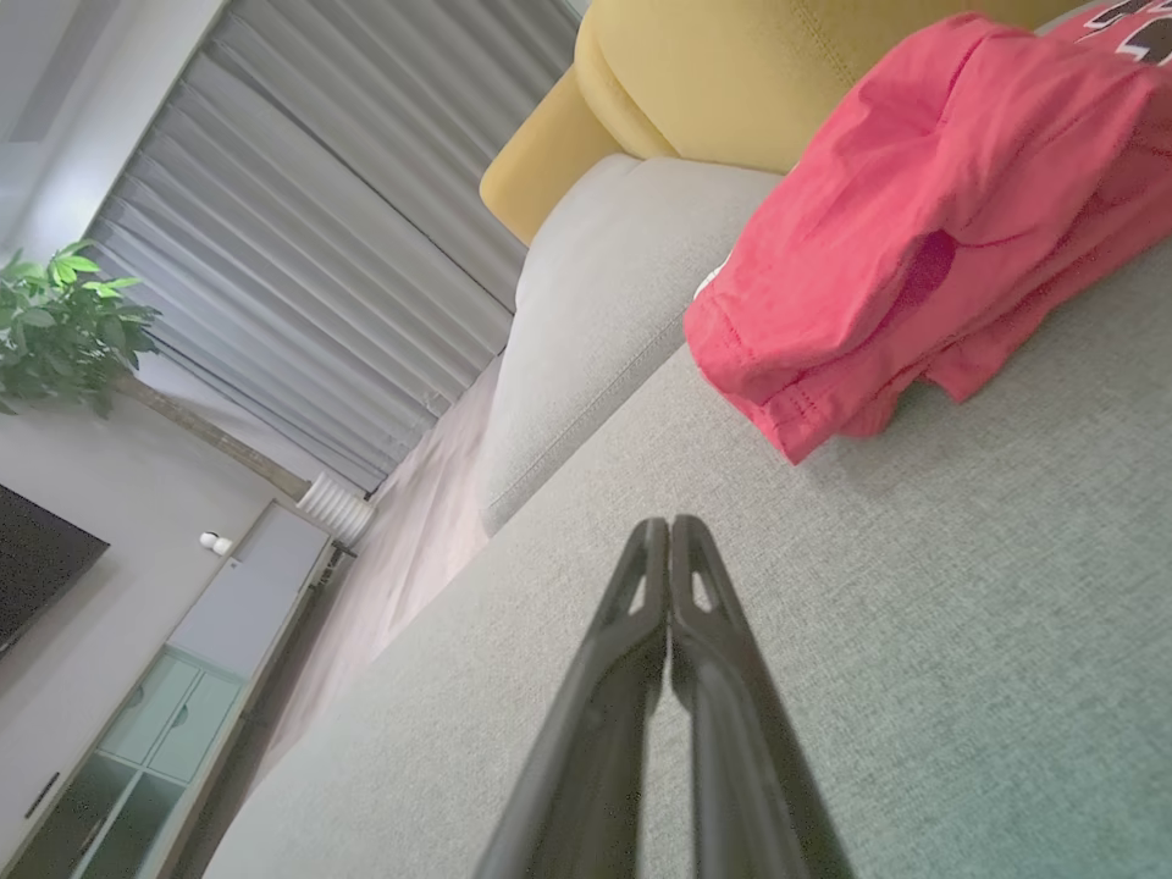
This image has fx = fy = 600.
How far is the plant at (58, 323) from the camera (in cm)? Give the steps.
Actual size: about 73.8 cm
Endpoints: (57, 405), (59, 250)
Size in pixels = sqrt((59 - 57)^2 + (405 - 250)^2) = 155 px
Distance from the camera = focal length * actual size / size in pixels = 600 * 73.8 / 155 = 285.7 cm
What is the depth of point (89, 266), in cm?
282.0
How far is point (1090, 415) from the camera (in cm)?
17.0
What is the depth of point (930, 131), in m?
0.22
